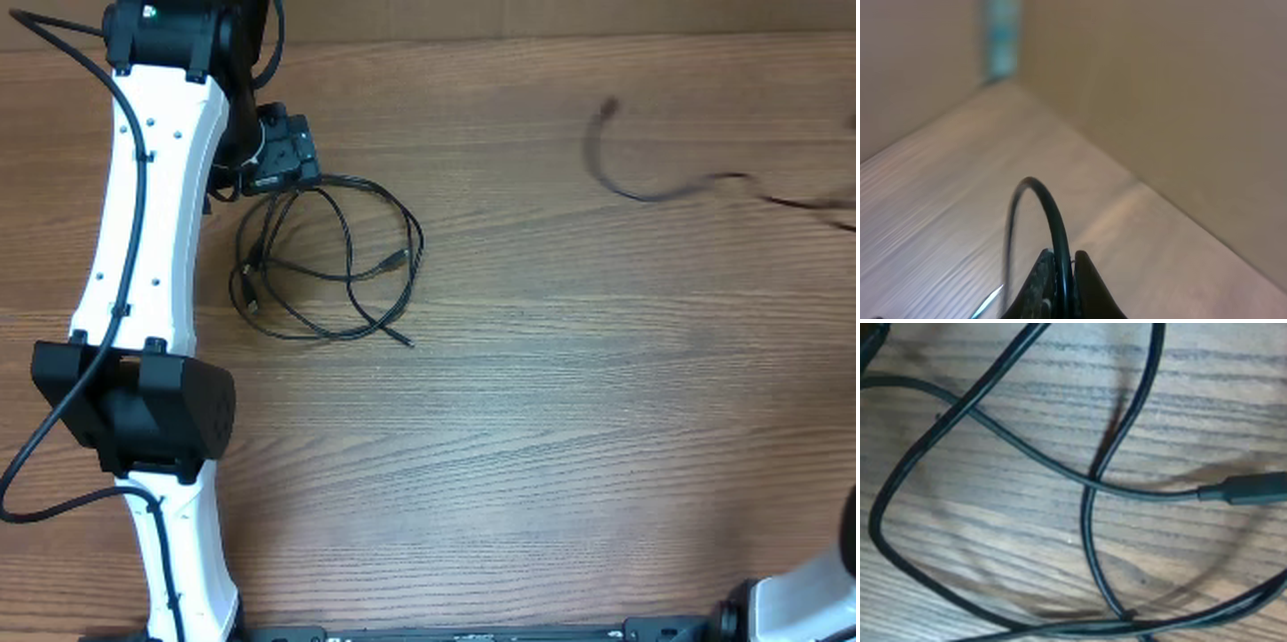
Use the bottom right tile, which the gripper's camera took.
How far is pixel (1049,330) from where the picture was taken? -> 0.271 meters
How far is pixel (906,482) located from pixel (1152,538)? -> 0.115 meters
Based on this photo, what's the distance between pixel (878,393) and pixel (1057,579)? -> 0.119 meters
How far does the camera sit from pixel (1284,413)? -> 0.300 meters
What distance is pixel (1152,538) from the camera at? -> 0.308 meters
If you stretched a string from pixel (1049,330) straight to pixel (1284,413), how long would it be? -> 0.107 meters
